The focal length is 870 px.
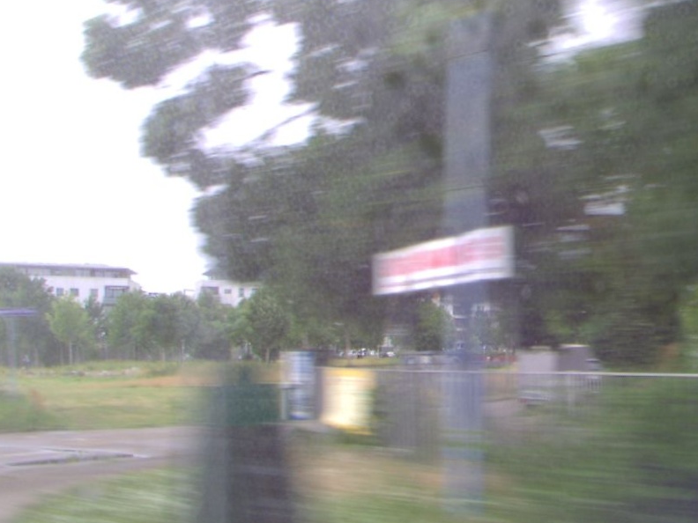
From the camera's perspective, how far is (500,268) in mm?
8087

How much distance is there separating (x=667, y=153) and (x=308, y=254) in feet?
20.0

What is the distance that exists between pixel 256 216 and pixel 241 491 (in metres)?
9.71

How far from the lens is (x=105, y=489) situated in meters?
9.64

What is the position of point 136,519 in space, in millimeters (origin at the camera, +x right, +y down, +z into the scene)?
(-1643, 1963, 7128)

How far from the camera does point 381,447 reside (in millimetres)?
10800

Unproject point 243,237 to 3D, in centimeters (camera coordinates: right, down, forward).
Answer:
(-145, -31, 1322)

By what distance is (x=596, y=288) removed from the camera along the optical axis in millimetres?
10274

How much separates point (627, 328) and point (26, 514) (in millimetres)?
17362

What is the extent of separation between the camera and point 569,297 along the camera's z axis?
346 inches

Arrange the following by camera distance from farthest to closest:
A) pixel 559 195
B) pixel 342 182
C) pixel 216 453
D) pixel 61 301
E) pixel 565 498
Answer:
pixel 61 301 > pixel 342 182 > pixel 559 195 > pixel 565 498 > pixel 216 453

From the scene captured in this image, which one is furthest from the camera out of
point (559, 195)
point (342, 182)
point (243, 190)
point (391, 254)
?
point (243, 190)

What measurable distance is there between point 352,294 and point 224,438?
7.22m

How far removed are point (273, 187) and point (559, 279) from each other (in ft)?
18.6

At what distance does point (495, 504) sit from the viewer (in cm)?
635

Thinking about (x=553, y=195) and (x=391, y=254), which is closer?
(x=553, y=195)

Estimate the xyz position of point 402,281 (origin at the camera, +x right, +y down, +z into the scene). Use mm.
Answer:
(619, 210, 9955)

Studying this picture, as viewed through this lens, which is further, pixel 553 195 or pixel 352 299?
pixel 352 299

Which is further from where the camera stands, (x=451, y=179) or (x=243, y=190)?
(x=243, y=190)

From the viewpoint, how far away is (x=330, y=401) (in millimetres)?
12536

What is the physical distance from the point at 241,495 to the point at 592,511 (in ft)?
7.17

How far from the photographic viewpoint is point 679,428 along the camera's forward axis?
19.5ft

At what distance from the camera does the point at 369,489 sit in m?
7.43
